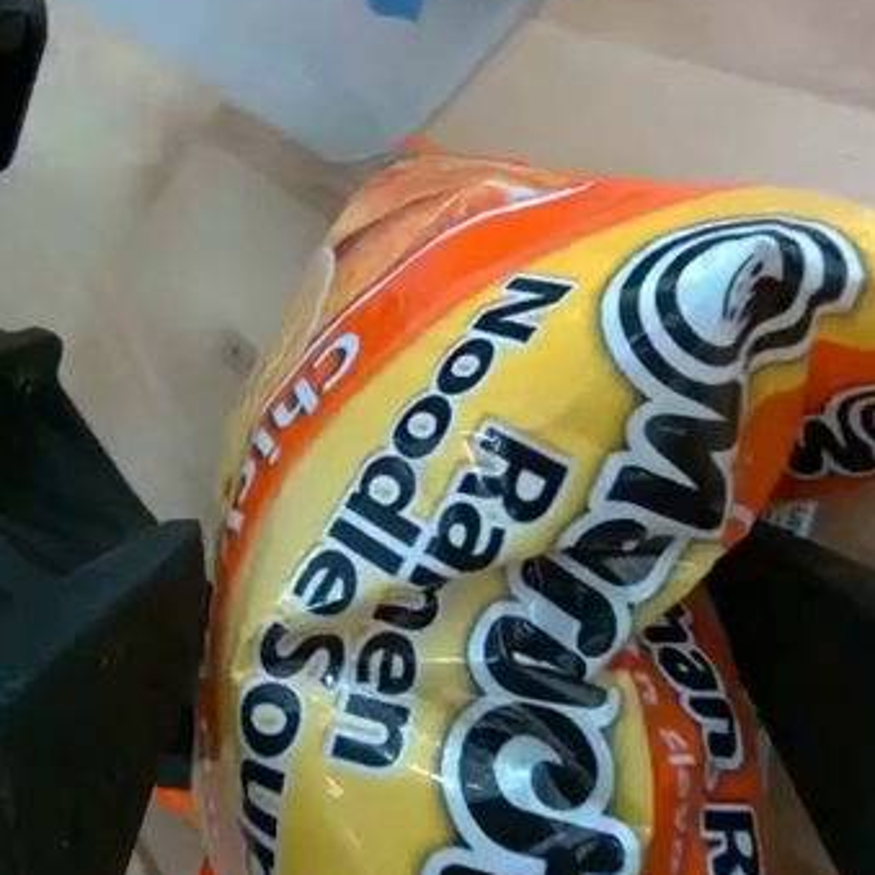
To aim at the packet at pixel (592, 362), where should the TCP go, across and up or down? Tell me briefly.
Move 0.2 inches to the right and 1.4 inches up.

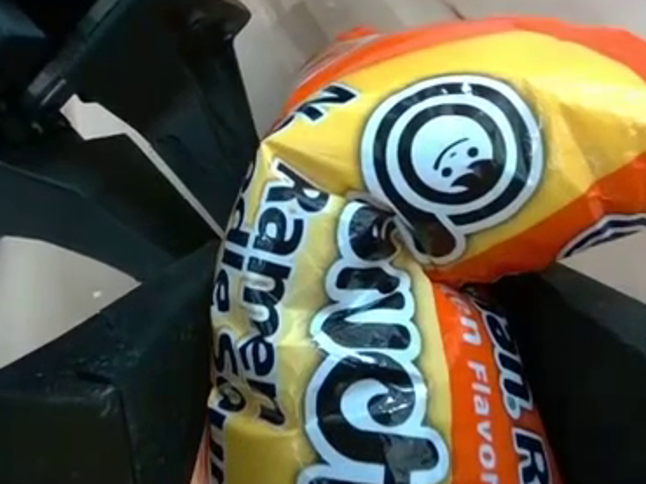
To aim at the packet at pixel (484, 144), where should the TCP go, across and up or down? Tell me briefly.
Move 0.5 inches to the right and 1.3 inches up.

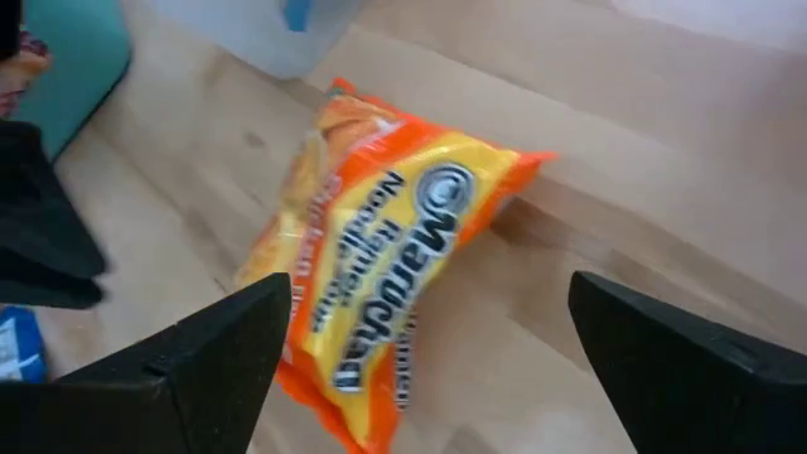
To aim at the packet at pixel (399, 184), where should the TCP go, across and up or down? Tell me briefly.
Move 0.4 inches to the left and 0.6 inches up.

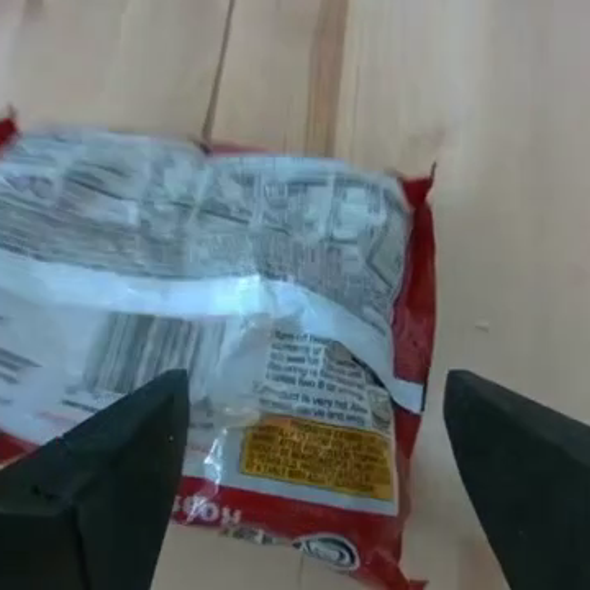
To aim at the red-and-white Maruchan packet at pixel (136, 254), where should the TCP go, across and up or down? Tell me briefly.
Move 1.6 inches to the left and 0.9 inches up.

